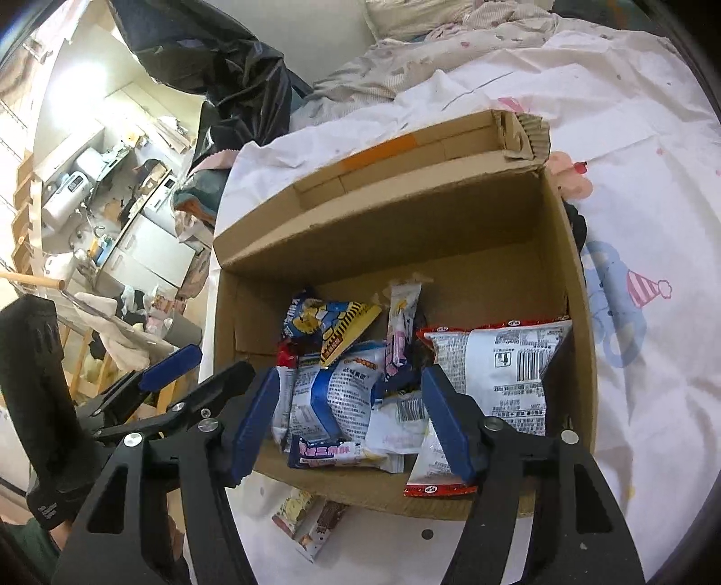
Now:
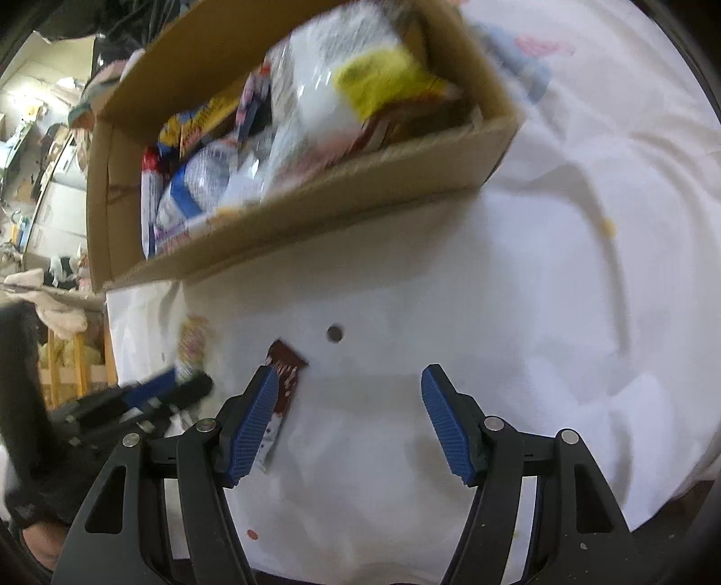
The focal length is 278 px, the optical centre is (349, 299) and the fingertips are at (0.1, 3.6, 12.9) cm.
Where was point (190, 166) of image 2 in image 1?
[332, 386]
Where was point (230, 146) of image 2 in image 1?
[370, 367]
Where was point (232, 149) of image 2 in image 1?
[371, 371]
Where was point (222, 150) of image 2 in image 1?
[362, 371]
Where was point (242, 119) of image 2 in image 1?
[392, 373]
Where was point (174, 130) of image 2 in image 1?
[310, 322]
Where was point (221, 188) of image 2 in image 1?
[362, 416]
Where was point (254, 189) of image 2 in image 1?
[399, 444]
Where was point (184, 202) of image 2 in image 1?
[323, 414]
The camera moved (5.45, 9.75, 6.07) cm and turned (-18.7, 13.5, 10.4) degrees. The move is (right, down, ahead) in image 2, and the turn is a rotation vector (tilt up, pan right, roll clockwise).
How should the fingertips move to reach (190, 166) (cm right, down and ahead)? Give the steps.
Same point in image 1: (332, 386)
Lens distortion: too large to triangulate
Depth by eye ~ 15.4 cm
Right of the camera ~ -11.0 cm
Down from the camera ~ -9.2 cm
From the fingertips = (right, down, depth) - fingertips = (-11.0, -9.2, 15.4) - (0.1, 3.6, 12.9) = (-11.1, -12.8, 2.5) cm
Is that point where the fingertips would close? no
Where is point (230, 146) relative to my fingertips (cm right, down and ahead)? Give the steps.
Same point in image 1: (370, 367)
Lens distortion: too large to triangulate
Depth by eye ~ 17.1 cm
Right of the camera ~ -8.8 cm
Down from the camera ~ -11.4 cm
From the fingertips = (right, down, depth) - fingertips = (-8.8, -11.4, 17.1) - (0.1, 3.6, 12.9) = (-8.9, -15.0, 4.2) cm
Is that point where the fingertips would close? no
